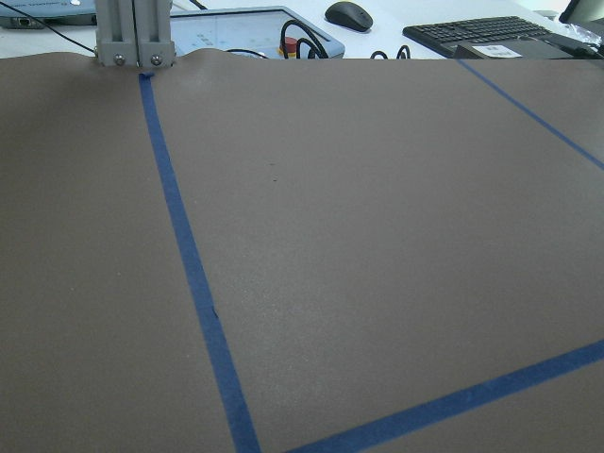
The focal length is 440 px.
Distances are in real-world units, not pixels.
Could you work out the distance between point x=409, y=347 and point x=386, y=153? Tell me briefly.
Around 7.5 inches.
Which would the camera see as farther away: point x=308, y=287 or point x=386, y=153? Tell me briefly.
Farther: point x=386, y=153
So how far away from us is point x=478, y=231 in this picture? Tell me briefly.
It's 12.3 inches away.
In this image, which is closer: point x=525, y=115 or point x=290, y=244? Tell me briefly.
Point x=290, y=244 is the nearer one.
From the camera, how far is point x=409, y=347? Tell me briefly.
The camera is 9.0 inches from point x=409, y=347.
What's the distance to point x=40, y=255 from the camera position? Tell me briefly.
Approximately 9.4 inches.
